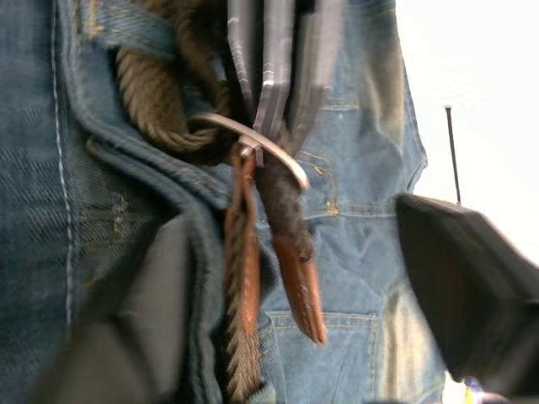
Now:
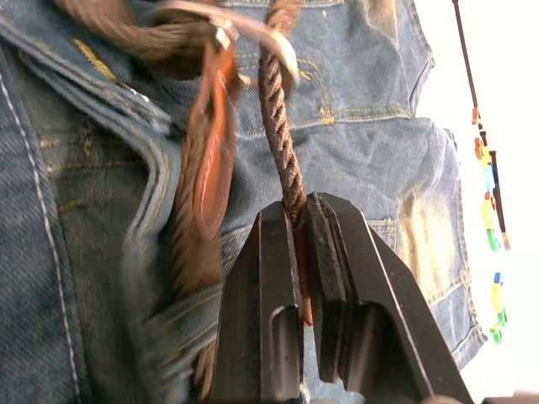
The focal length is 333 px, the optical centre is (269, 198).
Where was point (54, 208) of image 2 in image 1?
[78, 284]
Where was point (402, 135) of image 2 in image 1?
[396, 235]
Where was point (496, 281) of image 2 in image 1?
[467, 384]
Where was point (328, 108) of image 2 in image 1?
[333, 202]
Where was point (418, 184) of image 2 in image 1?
[403, 283]
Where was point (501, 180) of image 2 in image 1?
hidden
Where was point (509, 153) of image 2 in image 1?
hidden
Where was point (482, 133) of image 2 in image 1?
hidden
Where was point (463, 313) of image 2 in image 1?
out of view
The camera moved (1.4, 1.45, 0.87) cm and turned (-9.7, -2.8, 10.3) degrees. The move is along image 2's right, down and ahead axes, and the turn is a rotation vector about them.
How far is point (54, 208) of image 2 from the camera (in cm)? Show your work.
In image 1: (78, 284)
Lens distortion: small
Without the rotation = (78, 284) rotated by (9.7, 2.8, -10.3) degrees = (118, 254)
Shift in x = 118 − 54 = 64 px
Pixels from centre = 118 − 269 = -151 px
Depth = (focal length × move right − pixels from centre × move ahead) ÷ shift = (333 × 1.4 − (-151) × 0.87) ÷ 64 = (466.2 − (-131.37)) ÷ 64 = 597.57 ÷ 64 = 9.3 cm
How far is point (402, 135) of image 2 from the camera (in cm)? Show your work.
In image 1: (396, 235)
Lens distortion: small
Without the rotation = (396, 235) rotated by (9.7, 2.8, -10.3) degrees = (415, 154)
Shift in y = 154 − 135 = 19 px
Pixels from centre = 154 − 198 = -44 px
Depth = (focal length × move down − pixels from centre × move ahead) ÷ shift = (333 × 1.45 − (-44) × 0.87) ÷ 19 = (482.85 − (-38.28)) ÷ 19 = 521.13 ÷ 19 = 27.4 cm
